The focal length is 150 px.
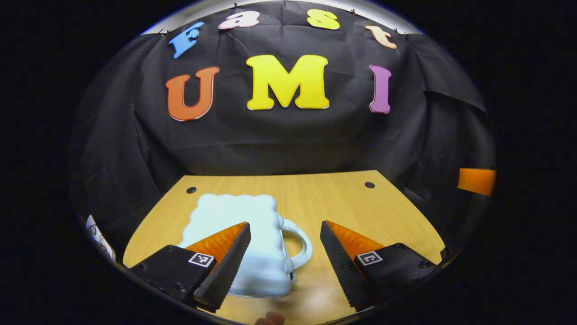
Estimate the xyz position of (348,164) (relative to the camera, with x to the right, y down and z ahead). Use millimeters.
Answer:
(319, -5, 702)

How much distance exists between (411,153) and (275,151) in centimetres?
82.0

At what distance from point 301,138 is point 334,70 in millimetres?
406

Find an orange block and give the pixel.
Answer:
(475, 180)

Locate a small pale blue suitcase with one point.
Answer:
(234, 216)

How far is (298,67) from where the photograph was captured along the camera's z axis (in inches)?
18.91

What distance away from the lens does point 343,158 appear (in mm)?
682

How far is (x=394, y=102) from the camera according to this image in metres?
0.57

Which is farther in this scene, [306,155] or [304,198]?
[306,155]

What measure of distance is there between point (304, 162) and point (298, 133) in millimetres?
156

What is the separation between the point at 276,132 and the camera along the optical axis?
1.957 ft

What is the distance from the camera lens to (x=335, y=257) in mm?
94

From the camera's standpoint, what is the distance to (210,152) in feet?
1.99

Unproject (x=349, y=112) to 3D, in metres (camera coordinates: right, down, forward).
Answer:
(0.284, -0.277, 0.579)

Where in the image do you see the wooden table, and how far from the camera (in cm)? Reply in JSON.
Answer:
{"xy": [324, 194], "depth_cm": 53.1}

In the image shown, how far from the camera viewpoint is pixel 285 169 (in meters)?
0.68

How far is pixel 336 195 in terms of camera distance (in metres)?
0.52

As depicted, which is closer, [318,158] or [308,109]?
[308,109]

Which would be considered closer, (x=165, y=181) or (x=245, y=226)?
(x=245, y=226)

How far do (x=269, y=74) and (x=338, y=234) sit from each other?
0.63 metres
